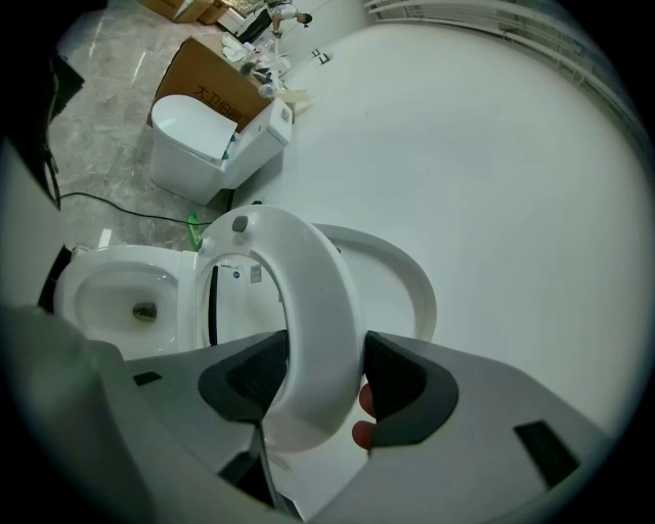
If I'm looking through this camera, how far away is the surface at <321, 183>?
Answer:
Around 52.4 cm.
If I'm looking through this camera, how far away is the toilet seat located at <306, 293>?
Answer:
Around 9.3 cm.
If I'm looking through this camera, how far away is the surface at <328, 291>?
Answer:
Around 9.0 cm.
If I'm looking through this camera, how far away is the surface at <267, 174>?
Answer:
Around 76.3 cm.
If I'm looking through this camera, how far away is the surface at <389, 265>?
Answer:
Around 30.1 cm.
